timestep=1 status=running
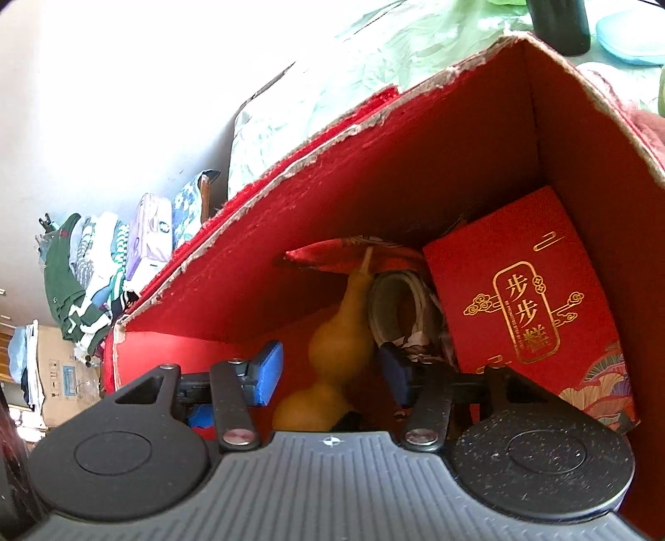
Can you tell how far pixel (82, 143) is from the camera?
458 millimeters
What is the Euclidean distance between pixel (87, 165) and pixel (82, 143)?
72 millimeters
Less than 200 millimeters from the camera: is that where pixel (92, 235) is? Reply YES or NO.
NO
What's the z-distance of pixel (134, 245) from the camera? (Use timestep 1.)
502 millimeters
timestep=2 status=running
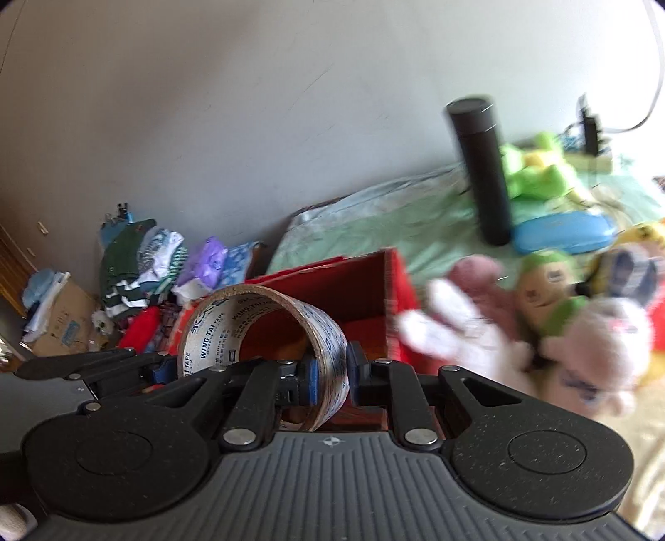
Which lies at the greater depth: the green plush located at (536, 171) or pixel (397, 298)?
the green plush located at (536, 171)
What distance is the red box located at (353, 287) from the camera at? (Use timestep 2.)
332 millimeters
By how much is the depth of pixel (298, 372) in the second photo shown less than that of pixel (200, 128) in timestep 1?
432 millimeters
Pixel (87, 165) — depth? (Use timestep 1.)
516 millimeters
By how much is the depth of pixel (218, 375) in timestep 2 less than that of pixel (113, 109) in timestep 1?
339 millimeters
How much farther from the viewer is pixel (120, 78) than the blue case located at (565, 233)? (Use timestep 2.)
231 millimeters
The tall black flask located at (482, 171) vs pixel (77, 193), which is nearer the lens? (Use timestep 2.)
the tall black flask located at (482, 171)
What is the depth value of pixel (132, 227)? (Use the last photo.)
721 millimeters
